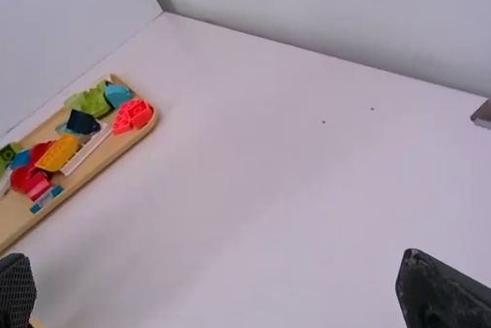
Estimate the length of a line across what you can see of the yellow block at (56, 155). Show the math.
Actual size ≈ 6.3 cm
Edges: (43, 169), (75, 137)
Size in pixels = √((75 - 43)² + (169 - 137)²) = 45 px
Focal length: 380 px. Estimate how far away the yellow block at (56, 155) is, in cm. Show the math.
Distance from the camera = focal length · actual size / size in pixels = 380 · 6.3 / 45 = 53.2 cm
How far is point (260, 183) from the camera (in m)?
0.373
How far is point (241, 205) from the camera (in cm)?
36.6
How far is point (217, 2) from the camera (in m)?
0.692
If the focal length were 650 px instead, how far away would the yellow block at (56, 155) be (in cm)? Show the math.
Distance from the camera = focal length · actual size / size in pixels = 650 · 6.3 / 45 = 91.0 cm
